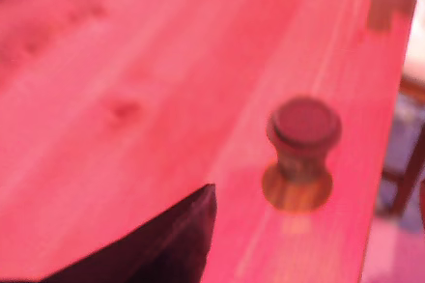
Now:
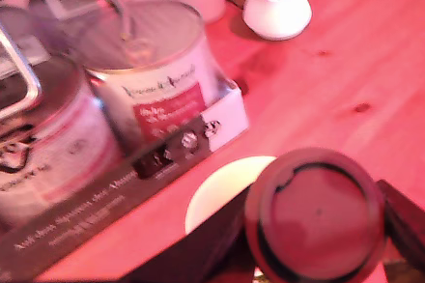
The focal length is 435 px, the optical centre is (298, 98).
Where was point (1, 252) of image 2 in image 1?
out of view
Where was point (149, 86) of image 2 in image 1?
out of view
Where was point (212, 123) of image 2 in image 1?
out of view
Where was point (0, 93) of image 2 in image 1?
out of view
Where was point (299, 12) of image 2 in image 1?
out of view
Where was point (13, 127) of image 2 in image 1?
out of view
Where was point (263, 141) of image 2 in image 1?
out of view
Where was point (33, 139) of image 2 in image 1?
out of view
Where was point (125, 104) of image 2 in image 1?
out of view
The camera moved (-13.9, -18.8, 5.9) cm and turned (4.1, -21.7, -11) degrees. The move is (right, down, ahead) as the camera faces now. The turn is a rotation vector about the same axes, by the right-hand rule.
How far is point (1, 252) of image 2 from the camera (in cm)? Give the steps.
Match in image 1: out of view, so can't triangulate
Estimated depth ≈ 29.4 cm
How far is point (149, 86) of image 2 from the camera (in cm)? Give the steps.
Match in image 1: out of view, so can't triangulate
Estimated depth ≈ 32.4 cm
